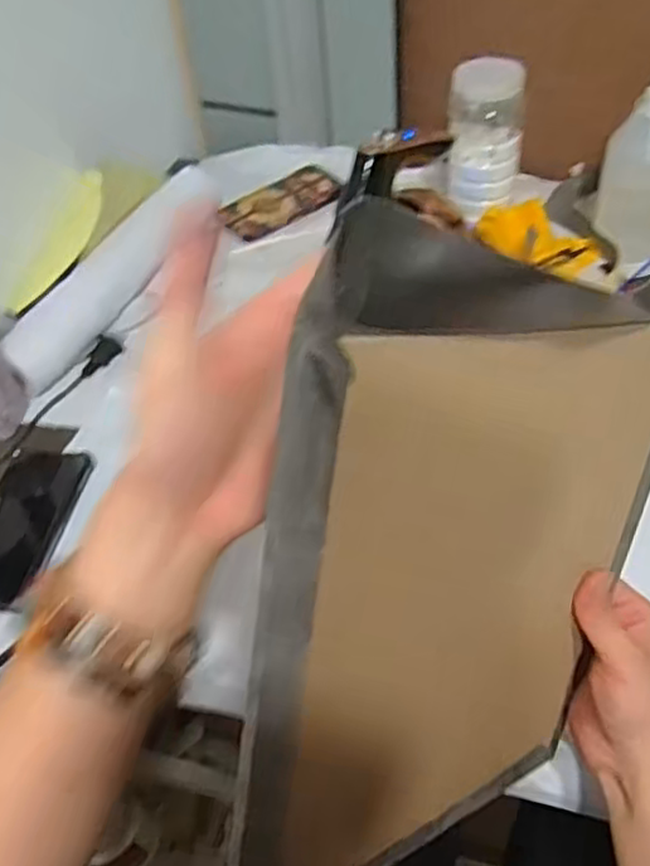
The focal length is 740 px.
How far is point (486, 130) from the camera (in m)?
0.77
